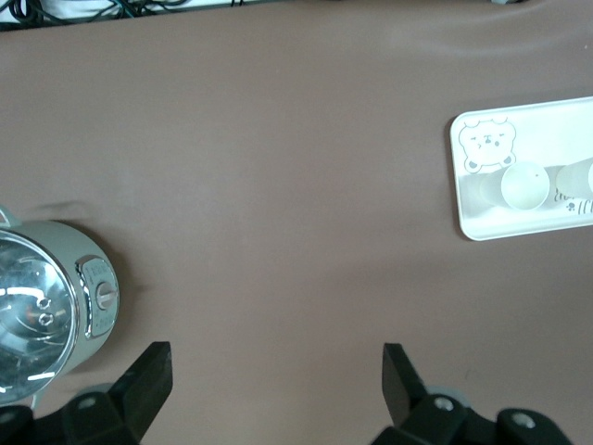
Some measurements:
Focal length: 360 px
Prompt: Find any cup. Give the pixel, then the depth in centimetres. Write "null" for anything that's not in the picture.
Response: (527, 185), 54.7 cm

